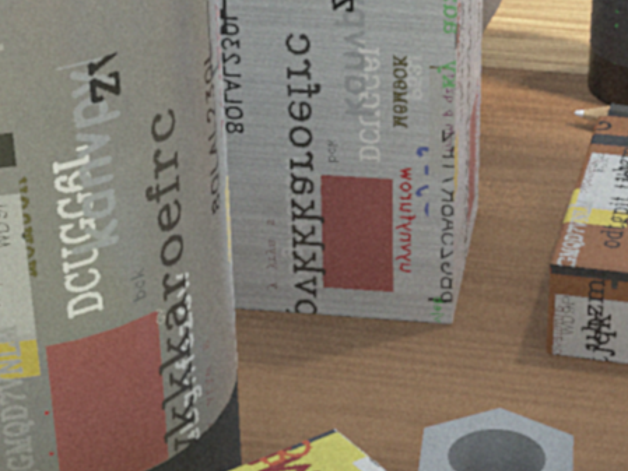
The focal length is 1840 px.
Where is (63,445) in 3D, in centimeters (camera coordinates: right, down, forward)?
(-4.6, 3.8, 33.5)

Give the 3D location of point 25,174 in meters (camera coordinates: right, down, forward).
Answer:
(-0.048, -0.010, 0.308)

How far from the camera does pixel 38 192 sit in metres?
0.311

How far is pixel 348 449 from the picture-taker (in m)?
0.325

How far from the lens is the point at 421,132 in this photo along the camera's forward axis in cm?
44.2

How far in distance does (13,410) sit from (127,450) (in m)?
0.025

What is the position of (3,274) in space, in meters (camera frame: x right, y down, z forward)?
(-0.053, 0.007, 0.316)

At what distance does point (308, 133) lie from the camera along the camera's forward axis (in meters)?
0.448

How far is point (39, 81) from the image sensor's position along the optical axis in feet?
0.990

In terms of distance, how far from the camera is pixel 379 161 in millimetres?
448

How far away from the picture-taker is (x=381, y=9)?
1.407 feet

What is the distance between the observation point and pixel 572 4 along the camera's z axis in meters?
0.659

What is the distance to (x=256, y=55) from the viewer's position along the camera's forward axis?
1.445 feet
